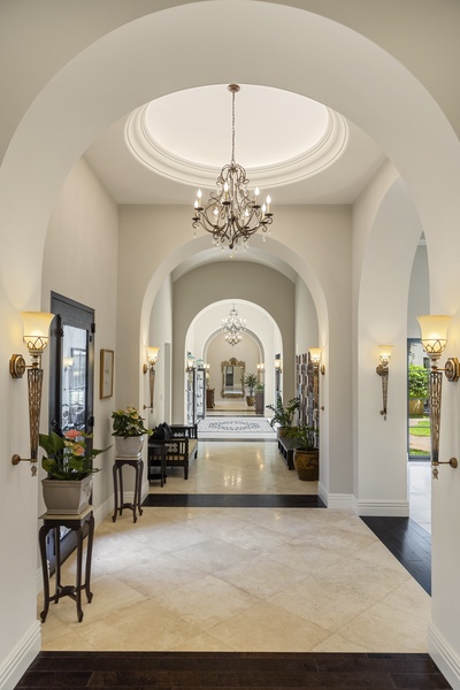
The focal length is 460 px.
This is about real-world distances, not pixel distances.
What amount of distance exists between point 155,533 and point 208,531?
607 millimetres

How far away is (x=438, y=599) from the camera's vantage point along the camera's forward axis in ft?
9.72

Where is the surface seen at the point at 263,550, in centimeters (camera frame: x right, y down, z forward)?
(35, 213, 478)

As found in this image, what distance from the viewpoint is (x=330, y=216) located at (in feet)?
21.1

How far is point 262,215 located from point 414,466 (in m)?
6.64

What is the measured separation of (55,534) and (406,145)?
3841mm

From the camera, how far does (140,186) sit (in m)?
5.82

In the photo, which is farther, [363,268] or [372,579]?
[363,268]

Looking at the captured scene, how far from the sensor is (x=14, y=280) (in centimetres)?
283

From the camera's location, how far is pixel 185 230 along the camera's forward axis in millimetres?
6445

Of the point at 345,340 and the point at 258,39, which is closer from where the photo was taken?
the point at 258,39

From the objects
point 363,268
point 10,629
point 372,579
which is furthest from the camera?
point 363,268

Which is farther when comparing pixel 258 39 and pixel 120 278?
pixel 120 278

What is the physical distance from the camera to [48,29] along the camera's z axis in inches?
103

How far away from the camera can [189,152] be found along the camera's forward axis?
566 cm

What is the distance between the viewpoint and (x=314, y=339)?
9.24 meters

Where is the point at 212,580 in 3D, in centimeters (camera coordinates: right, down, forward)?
(-16, 209, 409)

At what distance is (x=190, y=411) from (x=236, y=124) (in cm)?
1081

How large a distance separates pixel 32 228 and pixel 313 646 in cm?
337

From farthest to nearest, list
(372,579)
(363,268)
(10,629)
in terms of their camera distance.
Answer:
(363,268) → (372,579) → (10,629)

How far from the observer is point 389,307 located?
19.6 feet

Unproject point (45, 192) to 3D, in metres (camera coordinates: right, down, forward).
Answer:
(-1.25, -1.03, 3.11)

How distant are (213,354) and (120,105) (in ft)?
82.0
